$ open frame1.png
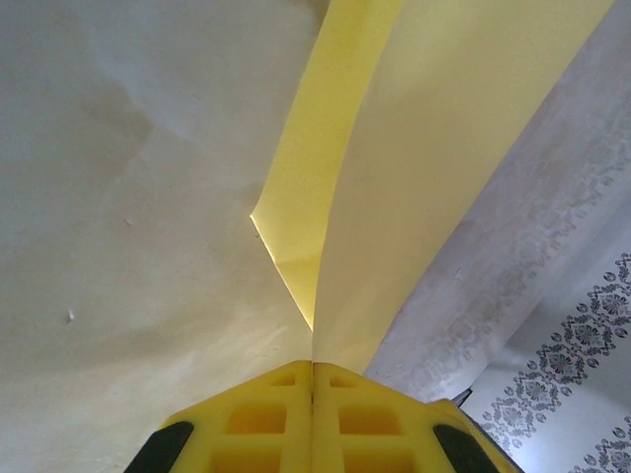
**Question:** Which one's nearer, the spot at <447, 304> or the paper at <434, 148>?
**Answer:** The paper at <434, 148>

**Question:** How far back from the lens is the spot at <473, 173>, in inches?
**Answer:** 5.6 inches

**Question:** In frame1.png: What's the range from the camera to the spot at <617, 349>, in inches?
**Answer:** 21.7 inches

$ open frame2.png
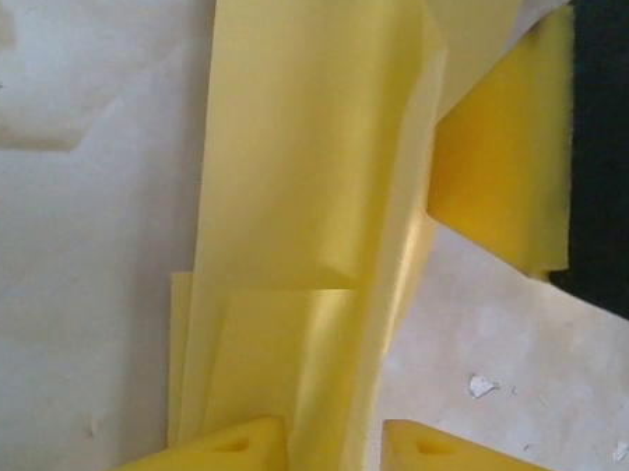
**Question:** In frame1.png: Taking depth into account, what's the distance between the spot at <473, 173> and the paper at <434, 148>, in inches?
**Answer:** 1.5 inches

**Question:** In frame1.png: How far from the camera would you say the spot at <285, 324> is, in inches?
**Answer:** 4.6 inches

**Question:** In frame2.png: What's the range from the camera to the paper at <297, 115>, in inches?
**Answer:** 3.9 inches

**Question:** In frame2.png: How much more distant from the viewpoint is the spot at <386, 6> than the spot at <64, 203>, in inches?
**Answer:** 1.3 inches

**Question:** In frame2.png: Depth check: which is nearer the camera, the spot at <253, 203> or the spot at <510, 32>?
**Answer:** The spot at <253, 203>

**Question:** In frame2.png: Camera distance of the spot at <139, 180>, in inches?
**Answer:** 3.3 inches

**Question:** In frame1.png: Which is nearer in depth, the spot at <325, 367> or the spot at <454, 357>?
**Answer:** The spot at <325, 367>

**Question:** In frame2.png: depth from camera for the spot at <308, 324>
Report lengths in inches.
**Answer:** 3.9 inches

